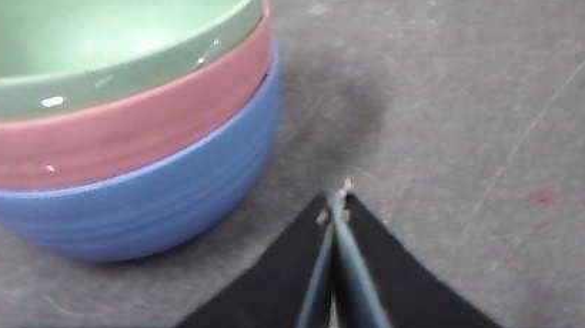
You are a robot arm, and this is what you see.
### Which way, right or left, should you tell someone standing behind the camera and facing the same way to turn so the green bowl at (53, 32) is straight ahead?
left

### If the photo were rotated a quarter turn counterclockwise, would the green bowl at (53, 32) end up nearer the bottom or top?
bottom

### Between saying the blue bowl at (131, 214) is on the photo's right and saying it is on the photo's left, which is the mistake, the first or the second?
the first

